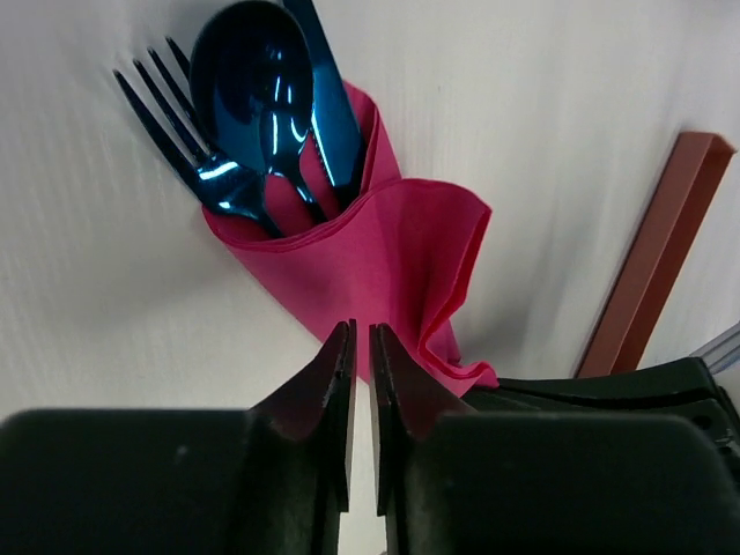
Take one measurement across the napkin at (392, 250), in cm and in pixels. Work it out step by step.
Real span ≈ 8.0 cm
Endpoints: (314, 334), (453, 185)
Span in pixels = √((453 − 314)² + (334 − 185)²) = 204 px
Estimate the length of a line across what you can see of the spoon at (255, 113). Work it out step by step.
Real span ≈ 3.5 cm
Endpoints: (199, 119), (312, 108)
Span in pixels = √((312 − 199)² + (119 − 108)²) = 114 px
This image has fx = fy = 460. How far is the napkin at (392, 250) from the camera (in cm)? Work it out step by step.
Distance = focal length × real span ÷ span in pixels = 460 × 8.0 ÷ 204 = 18.0 cm
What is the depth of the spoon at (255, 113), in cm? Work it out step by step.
Distance = focal length × real span ÷ span in pixels = 460 × 3.5 ÷ 114 = 14.1 cm
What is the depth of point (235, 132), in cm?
13.8
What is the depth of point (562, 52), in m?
0.219
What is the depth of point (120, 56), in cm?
12.4
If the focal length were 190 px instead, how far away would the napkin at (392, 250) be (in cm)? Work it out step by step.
Distance = focal length × real span ÷ span in pixels = 190 × 8.0 ÷ 204 = 7.5 cm
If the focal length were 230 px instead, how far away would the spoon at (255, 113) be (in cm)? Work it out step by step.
Distance = focal length × real span ÷ span in pixels = 230 × 3.5 ÷ 114 = 7.1 cm
